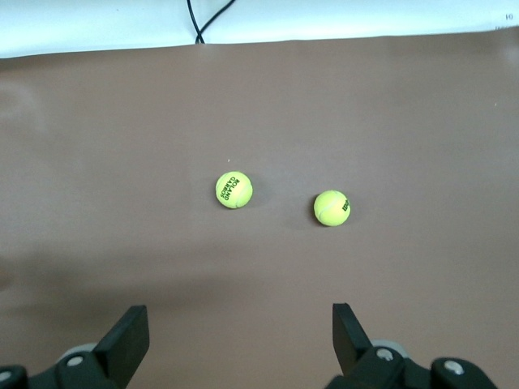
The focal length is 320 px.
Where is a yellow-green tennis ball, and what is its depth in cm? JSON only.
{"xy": [233, 185], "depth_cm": 56.4}
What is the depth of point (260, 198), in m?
0.626
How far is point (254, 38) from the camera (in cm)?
63.9
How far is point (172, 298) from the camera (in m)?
0.606
